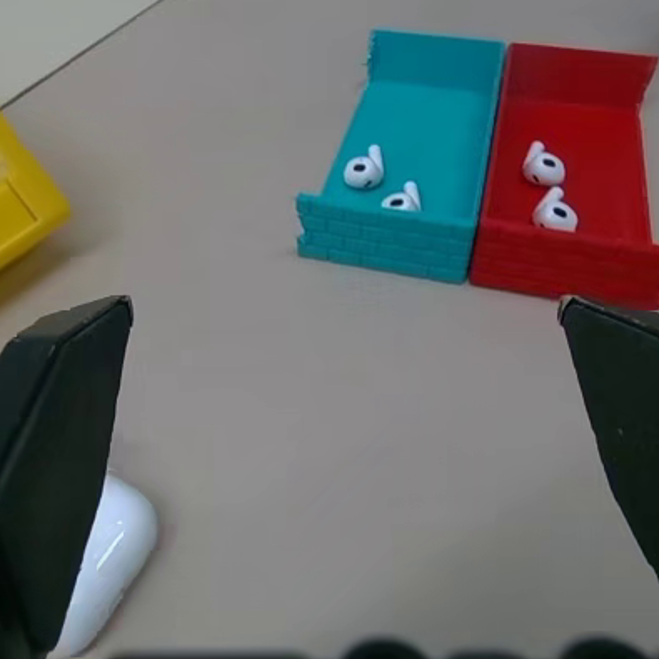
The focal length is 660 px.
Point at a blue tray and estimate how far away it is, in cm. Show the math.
Location: (429, 100)
Edges: (345, 139), (486, 163)
Span in pixels = sqrt((486 - 345)^2 + (163 - 139)^2) = 143 px
Actual span ≈ 7.1 cm
Depth = focal length * actual span / span in pixels = 660 * 7.1 / 143 = 32.8 cm
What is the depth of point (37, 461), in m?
0.066
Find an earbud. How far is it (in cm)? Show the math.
Location: (362, 174)
Edges: (347, 184), (381, 160)
Span in pixels = sqrt((381 - 347)^2 + (184 - 160)^2) = 42 px
Actual span ≈ 1.9 cm
Depth = focal length * actual span / span in pixels = 660 * 1.9 / 42 = 29.9 cm
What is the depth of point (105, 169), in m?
0.333
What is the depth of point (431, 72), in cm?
35.7
